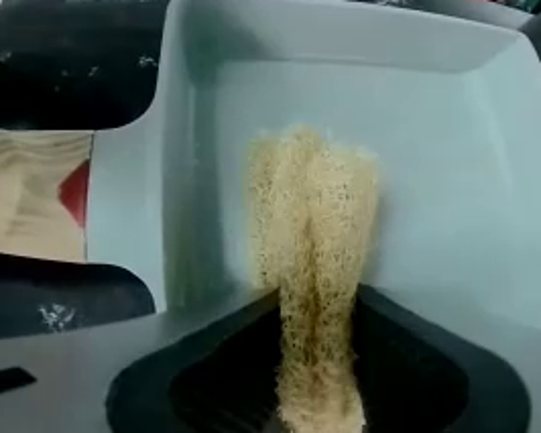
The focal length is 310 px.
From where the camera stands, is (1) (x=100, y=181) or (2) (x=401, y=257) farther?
(2) (x=401, y=257)

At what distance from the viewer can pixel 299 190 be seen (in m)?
0.106

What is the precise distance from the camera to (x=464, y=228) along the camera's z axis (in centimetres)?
14.3

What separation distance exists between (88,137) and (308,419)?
0.387 feet

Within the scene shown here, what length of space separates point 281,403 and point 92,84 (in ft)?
0.514

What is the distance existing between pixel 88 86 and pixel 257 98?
8.3 centimetres

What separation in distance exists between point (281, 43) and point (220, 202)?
8.0 cm

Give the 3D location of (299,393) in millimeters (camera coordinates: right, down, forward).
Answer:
(8, 60, 103)

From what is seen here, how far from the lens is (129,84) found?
13.5cm

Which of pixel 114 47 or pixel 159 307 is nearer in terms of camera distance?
pixel 159 307

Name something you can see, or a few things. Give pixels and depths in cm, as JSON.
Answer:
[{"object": "pan", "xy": [464, 169], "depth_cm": 14.8}]

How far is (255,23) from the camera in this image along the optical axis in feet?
0.388

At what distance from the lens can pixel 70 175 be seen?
90 mm

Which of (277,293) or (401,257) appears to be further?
(401,257)

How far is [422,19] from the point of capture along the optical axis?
4.60 inches

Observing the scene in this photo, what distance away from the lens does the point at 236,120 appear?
13.6cm

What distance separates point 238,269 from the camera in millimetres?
130

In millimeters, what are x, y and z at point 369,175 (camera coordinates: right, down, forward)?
(35, -14, 104)
